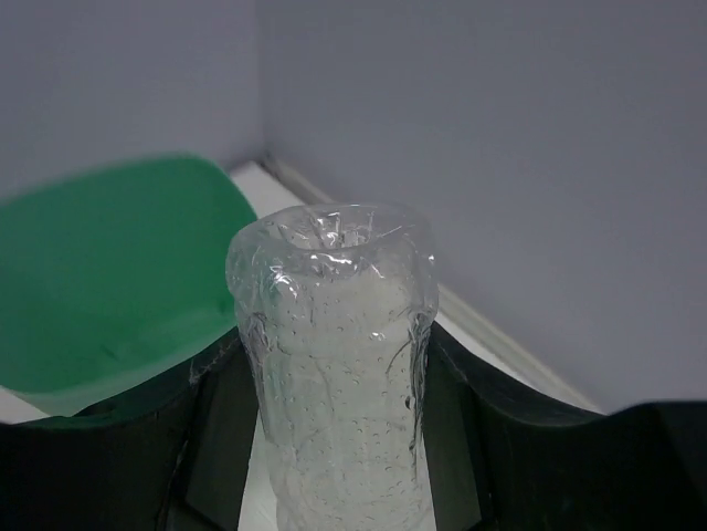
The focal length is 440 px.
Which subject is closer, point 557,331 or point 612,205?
point 612,205

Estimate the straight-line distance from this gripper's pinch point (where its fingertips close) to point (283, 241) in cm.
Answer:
3.6

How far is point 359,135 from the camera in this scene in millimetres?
627

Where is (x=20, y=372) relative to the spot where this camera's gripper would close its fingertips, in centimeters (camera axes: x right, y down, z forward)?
(-23.2, 5.4, 15.6)

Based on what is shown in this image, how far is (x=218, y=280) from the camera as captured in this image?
515 millimetres

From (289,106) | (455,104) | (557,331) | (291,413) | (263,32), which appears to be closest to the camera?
(291,413)

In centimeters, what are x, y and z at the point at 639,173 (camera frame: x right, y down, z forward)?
(25.4, -8.5, 38.7)

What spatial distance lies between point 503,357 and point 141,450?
621 millimetres

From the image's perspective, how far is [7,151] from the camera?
1.640 feet

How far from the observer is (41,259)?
1.247ft

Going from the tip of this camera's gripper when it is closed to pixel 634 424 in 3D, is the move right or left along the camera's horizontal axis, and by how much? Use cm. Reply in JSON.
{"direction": "right", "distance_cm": 2.8}

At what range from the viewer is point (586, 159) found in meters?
0.415

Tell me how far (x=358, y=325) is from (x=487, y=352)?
20.96 inches

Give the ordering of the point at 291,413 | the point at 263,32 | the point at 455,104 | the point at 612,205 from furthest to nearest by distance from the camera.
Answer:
the point at 263,32, the point at 455,104, the point at 612,205, the point at 291,413

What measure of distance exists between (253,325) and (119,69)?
0.546 metres

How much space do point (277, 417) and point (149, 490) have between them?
0.232 ft

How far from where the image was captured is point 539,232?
1.632 feet

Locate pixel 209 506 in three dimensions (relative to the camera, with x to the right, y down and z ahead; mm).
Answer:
(-31, 50, 91)

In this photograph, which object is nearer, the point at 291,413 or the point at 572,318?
the point at 291,413

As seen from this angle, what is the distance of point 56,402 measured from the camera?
27.5cm

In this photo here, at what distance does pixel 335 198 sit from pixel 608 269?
17.39 inches

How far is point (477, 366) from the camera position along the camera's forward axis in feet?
0.316

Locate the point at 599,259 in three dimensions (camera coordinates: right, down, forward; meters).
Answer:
(0.258, -0.010, 0.460)

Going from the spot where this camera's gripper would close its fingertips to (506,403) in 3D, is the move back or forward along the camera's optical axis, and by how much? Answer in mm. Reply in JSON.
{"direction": "back", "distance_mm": 75}

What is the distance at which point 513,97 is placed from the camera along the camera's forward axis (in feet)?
1.424

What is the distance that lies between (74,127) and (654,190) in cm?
64.4

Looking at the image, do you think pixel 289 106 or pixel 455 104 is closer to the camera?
pixel 455 104
